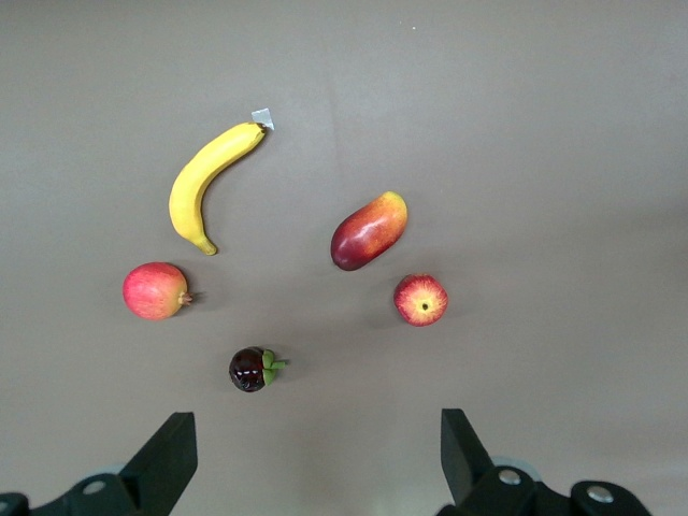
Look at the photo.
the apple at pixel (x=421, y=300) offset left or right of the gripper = Right by 10.5 centimeters
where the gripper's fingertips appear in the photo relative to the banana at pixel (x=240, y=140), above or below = Below
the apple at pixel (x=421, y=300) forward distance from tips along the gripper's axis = 37.2 centimeters
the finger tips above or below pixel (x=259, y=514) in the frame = Above
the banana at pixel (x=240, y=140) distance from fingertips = 43.8 centimeters
